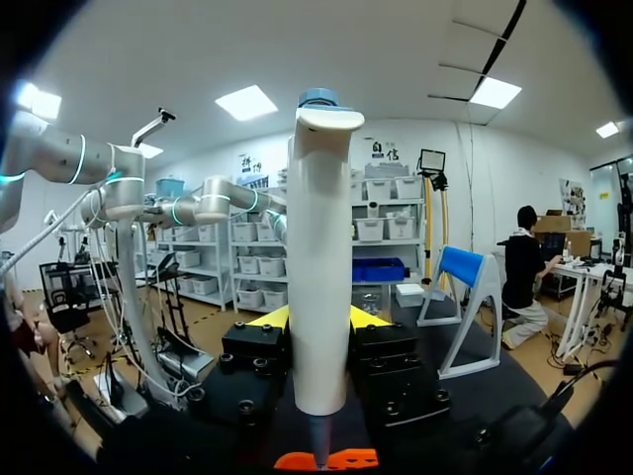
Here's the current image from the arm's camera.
What is the distance between the camera and the spot at (222, 185), in m?
The camera is 0.74 metres from the spot at (222, 185).

Compare the depth of the spot at (360, 165) and the spot at (407, 205); which is closer to the camera?
Pretty sure it's the spot at (407, 205).

Tell me the distance between the spot at (158, 329) and the spot at (399, 111). Report lengths in m.
Just about 3.39 metres.

